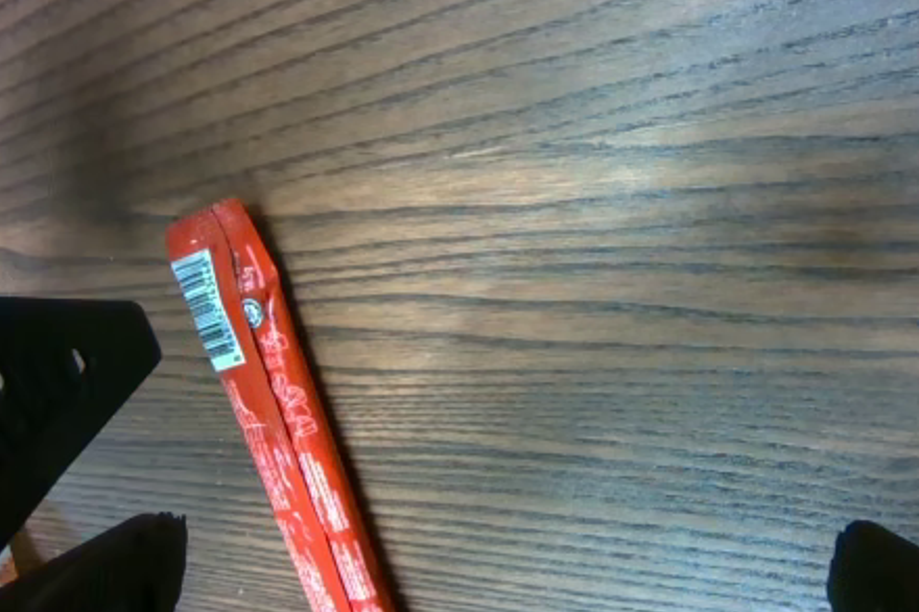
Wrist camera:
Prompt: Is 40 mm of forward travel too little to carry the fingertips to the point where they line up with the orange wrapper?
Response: Yes.

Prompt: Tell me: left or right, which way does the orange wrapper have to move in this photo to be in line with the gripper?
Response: Right.

